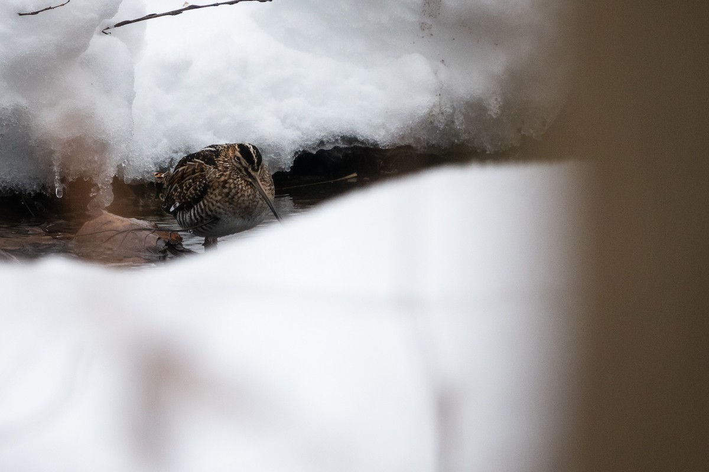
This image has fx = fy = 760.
What's the depth to the brown fallen leaf? Reply in plain English. Somewhere near 74.7 cm.
What distance is the point at (250, 359) from the camera at? Reply in plain English. Close to 75.3 cm.
What's the depth of the point at (436, 233) in this frame? Reply in plain English. 77.1 cm from the camera.
How far is the point at (176, 116) to the brown fallen leaf at (129, 236)? Reply in plain English. They're about 13.3 cm apart.
